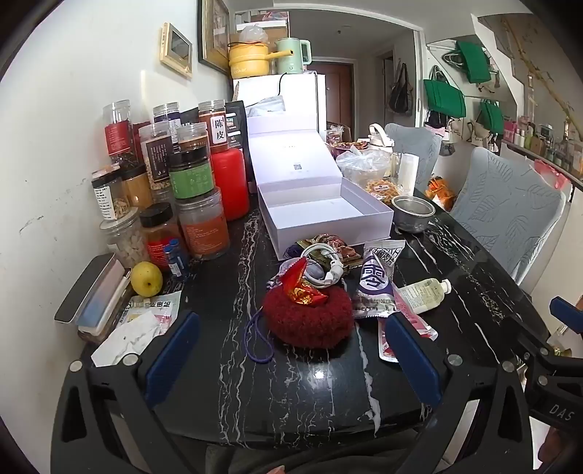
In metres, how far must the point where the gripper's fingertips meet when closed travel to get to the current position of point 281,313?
0.101

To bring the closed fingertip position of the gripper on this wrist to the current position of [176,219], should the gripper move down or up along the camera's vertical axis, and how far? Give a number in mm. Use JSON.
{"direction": "up", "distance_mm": 80}

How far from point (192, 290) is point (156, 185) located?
0.646 ft

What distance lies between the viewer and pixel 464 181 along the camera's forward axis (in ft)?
5.851

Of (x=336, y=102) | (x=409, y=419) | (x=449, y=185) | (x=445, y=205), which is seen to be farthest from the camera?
(x=336, y=102)

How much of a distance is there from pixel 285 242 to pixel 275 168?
27.0 centimetres

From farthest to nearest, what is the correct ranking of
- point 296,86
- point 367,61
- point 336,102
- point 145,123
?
point 336,102 > point 367,61 > point 296,86 > point 145,123

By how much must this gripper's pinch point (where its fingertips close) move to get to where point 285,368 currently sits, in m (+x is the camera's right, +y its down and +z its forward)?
(-0.004, 0.095, 0.083)

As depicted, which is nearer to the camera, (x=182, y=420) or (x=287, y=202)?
(x=182, y=420)

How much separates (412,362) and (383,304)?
0.587ft

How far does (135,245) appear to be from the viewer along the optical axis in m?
0.327

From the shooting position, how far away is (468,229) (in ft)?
1.955

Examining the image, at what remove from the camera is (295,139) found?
0.609m

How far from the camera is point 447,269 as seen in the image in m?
0.322

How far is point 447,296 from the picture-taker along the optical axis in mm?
272

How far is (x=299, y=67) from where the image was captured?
0.961m

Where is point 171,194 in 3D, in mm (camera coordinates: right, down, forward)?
(-211, -93, 351)

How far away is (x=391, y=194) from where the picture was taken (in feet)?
1.588

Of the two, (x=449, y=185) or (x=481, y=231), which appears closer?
(x=481, y=231)

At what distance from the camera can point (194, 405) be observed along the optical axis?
17.1 centimetres

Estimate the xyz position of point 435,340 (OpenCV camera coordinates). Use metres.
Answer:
(0.181, 0.117, 0.217)

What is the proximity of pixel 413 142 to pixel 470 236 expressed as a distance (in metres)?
0.629

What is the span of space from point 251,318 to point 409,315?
7.87 inches

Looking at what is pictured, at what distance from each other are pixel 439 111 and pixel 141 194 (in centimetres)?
226.8

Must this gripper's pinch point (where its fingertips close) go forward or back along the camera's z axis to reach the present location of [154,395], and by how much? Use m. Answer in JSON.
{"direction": "back", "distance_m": 0.075}

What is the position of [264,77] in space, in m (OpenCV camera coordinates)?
(-0.140, -0.917, 0.951)

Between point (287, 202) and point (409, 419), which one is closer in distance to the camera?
point (409, 419)
